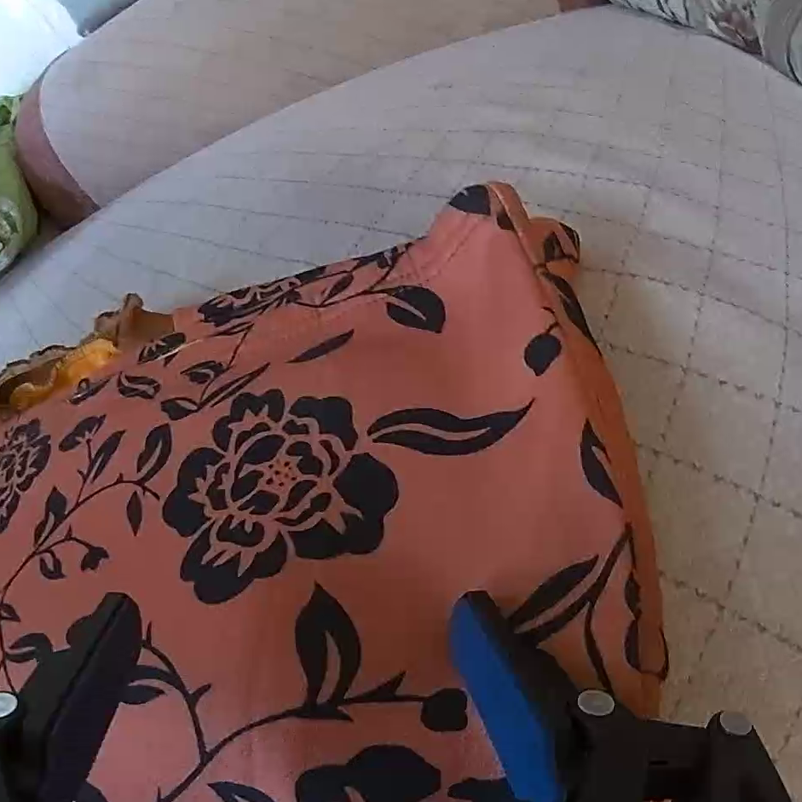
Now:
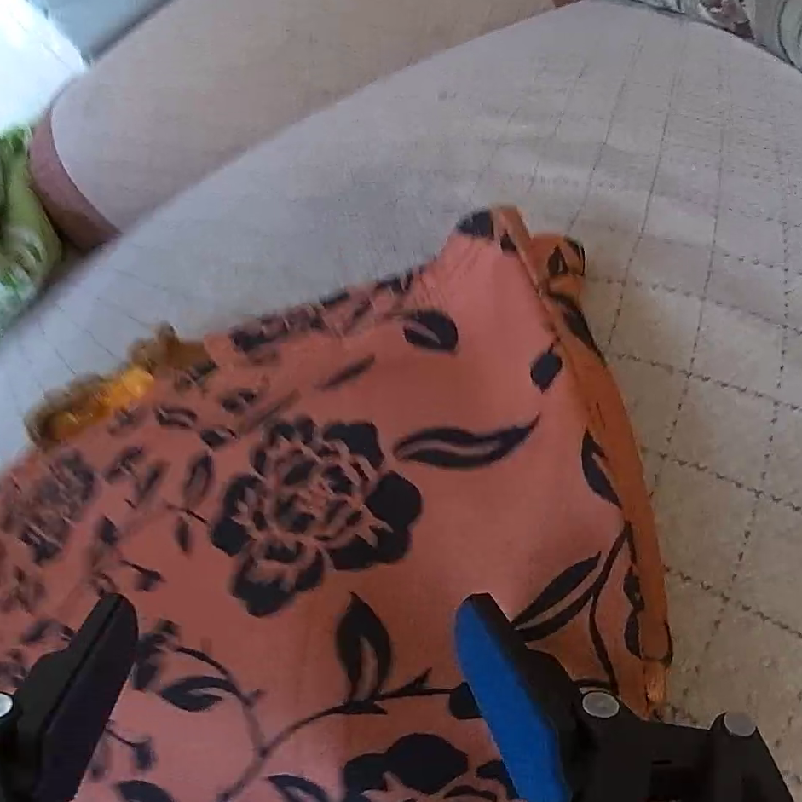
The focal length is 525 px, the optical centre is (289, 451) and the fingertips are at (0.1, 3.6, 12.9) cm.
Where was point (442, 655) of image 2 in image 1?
[419, 657]
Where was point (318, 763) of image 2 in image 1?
[269, 771]
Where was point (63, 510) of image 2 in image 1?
[15, 480]
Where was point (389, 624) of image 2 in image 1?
[358, 619]
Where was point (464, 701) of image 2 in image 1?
[441, 709]
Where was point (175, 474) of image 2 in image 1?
[131, 446]
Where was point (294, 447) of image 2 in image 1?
[261, 423]
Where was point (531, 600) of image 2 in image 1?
[522, 601]
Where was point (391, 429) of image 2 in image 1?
[367, 407]
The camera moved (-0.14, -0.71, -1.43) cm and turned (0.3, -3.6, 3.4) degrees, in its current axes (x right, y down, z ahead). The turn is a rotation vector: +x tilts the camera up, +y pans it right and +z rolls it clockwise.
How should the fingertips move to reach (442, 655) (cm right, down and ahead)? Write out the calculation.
Same point in image 1: (419, 657)
Lens distortion: too large to triangulate
Depth by eye: about 11.9 cm
Right of the camera: about 3.8 cm
Down from the camera: about 5.1 cm
Offset = (right, down, depth) - fingertips = (3.8, 5.1, 11.9) - (0.1, 3.6, 12.9) = (3.7, 1.5, -1.0) cm
Is that point where the fingertips would close? maybe
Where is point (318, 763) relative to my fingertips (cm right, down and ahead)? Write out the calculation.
Same point in image 1: (269, 771)
Lens distortion: too large to triangulate
Depth by eye: about 11.6 cm
Right of the camera: about 0.7 cm
Down from the camera: about 7.9 cm
Offset = (right, down, depth) - fingertips = (0.7, 7.9, 11.6) - (0.1, 3.6, 12.9) = (0.6, 4.3, -1.3) cm
Is that point where the fingertips would close? no
